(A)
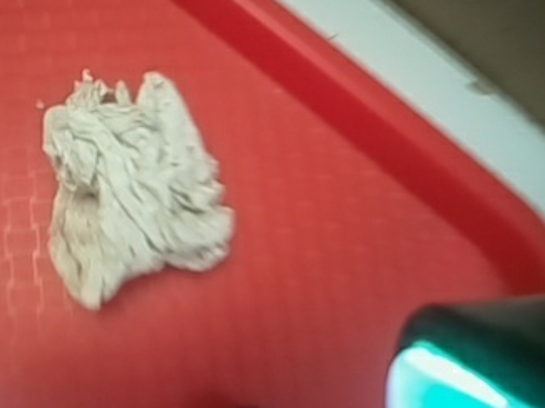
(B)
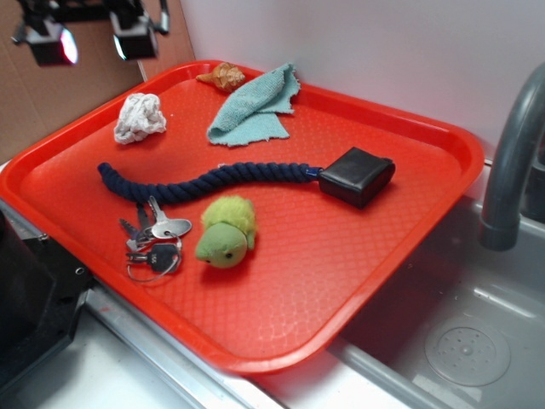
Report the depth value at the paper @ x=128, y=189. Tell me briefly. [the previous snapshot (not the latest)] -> Roughly 13.5 cm.
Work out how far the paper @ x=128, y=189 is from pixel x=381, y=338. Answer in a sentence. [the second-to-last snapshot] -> That's roughly 9.8 cm.
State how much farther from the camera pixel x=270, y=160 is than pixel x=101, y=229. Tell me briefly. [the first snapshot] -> by 4.8 cm
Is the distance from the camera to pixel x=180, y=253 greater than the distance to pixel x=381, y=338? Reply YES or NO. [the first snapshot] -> NO
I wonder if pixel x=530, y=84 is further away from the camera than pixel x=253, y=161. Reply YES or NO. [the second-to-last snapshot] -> YES
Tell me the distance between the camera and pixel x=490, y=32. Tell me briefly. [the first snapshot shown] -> About 20.0 cm from the camera.
